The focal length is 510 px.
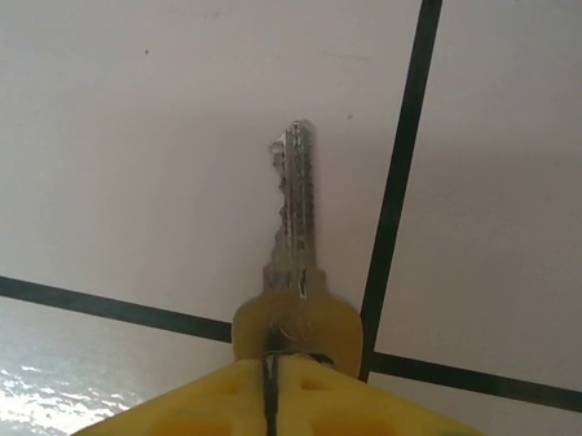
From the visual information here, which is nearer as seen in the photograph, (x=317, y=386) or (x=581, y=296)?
(x=317, y=386)

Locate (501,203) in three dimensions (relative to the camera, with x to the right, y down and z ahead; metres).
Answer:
(0.040, -0.003, 0.099)

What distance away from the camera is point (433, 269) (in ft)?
0.328

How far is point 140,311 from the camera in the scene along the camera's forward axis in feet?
0.326

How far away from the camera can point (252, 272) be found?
0.099 metres

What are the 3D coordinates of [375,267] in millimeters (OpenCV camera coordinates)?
(16, 9, 100)

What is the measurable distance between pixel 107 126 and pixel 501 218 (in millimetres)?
78

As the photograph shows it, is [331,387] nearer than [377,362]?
Yes

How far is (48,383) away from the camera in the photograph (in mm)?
100

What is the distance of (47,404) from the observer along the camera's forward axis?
0.329 ft

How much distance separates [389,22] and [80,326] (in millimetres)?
84

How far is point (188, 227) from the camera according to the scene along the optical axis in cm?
9.9

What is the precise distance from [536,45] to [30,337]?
0.371 feet

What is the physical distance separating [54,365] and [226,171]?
0.052 meters

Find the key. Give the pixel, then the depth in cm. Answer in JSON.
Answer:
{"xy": [294, 221], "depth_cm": 9.9}

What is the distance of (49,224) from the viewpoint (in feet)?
0.322

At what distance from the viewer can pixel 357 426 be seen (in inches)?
2.84
